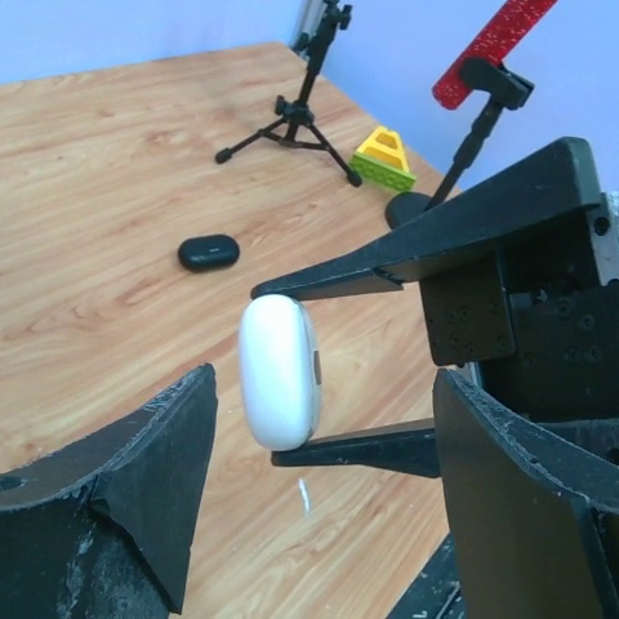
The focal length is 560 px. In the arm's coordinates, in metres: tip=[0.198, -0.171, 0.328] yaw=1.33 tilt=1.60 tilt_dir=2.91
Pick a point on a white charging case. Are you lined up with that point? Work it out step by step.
White charging case: pixel (280, 355)
Where the gripper would land if lowered vertically: (288, 443)
Gap right in the picture: about -0.008 m
Gap up in the picture: about 0.022 m
Picture right, in the arm's axes = (cos(yaw), sin(yaw)) = (cos(1.33), sin(1.33)) = (0.238, 0.971)
Picture up, in the arm's axes = (-sin(yaw), cos(yaw)) = (-0.971, 0.238)
Move = gap right * picture right + gap up * picture up = -0.008 * (0.238, 0.971) + 0.022 * (-0.971, 0.238) = (-0.023, -0.003) m
Goal = tip + move = (0.198, -0.171) + (-0.023, -0.003) = (0.175, -0.174) m
Length of the move = sqrt((-0.023)^2 + (-0.003)^2) = 0.023 m
Lined up (within 0.02 m)? 0.023 >= 0.02, so no
